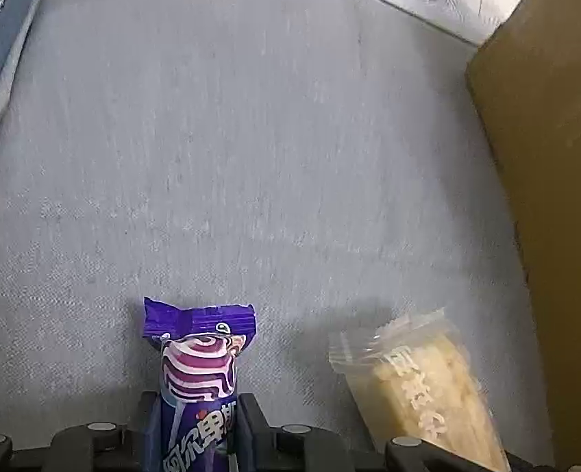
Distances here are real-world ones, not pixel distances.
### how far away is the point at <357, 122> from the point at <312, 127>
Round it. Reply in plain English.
The distance is about 3 centimetres.

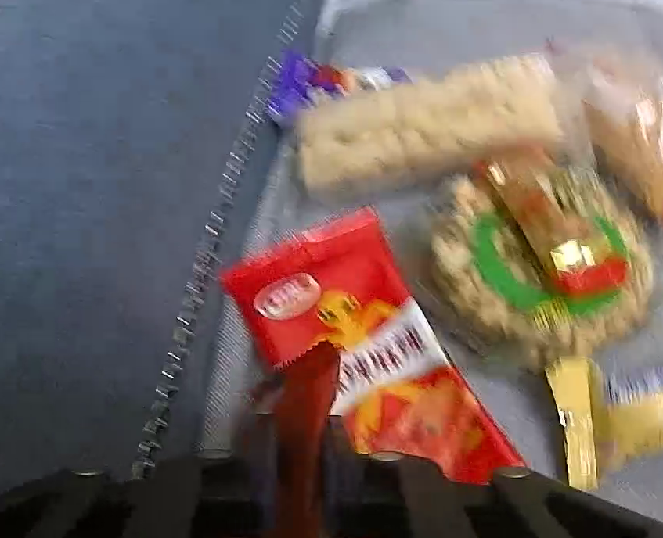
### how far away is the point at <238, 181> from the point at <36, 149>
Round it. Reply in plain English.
The distance is about 11 centimetres.

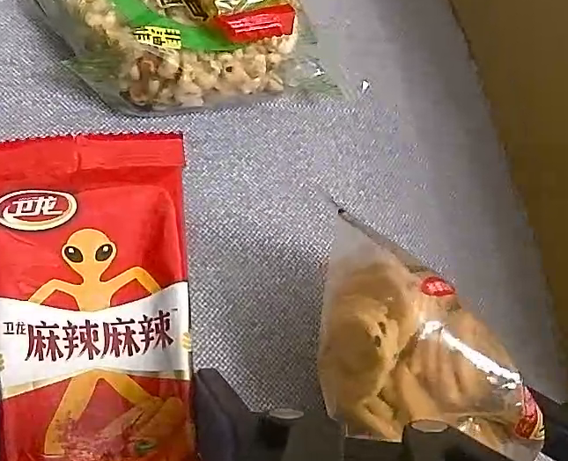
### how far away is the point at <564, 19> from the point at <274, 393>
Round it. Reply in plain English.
The distance is about 18 centimetres.

